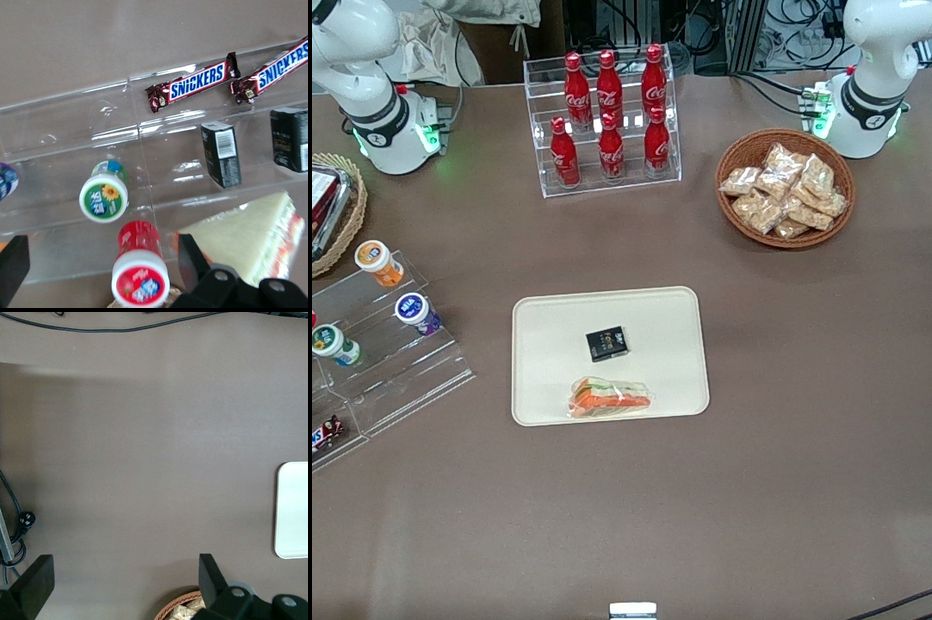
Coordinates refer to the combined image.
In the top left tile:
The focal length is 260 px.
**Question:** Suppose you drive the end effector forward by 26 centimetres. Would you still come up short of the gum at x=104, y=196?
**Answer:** no

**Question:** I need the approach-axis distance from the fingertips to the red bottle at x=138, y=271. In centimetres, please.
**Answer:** 7.0

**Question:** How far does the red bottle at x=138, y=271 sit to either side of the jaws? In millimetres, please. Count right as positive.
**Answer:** +25

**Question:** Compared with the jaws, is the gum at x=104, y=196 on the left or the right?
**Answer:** left

